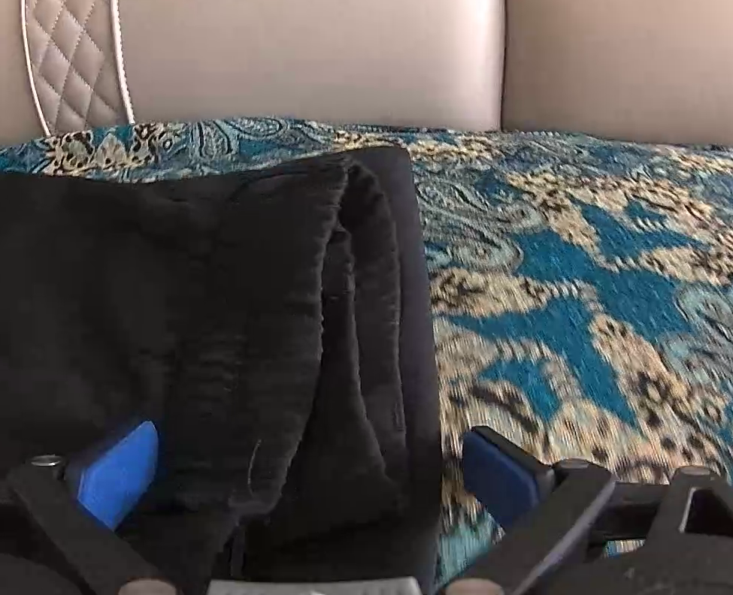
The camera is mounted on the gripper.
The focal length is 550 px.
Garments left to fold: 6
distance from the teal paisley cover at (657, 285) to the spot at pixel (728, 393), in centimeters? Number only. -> 6.1
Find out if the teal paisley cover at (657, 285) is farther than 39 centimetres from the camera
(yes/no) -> No.
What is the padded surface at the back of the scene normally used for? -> Leaning back against while sitting
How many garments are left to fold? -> 6 garments
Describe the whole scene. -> Folded black fabric, which looks like clothing, lies on a teal and beige patterned cover. Behind it is a smooth beige padded backrest with a diamond-stitched strip on the left. Two dark gripper fingers with blue pads reach in from the bottom of the view.
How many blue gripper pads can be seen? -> Two
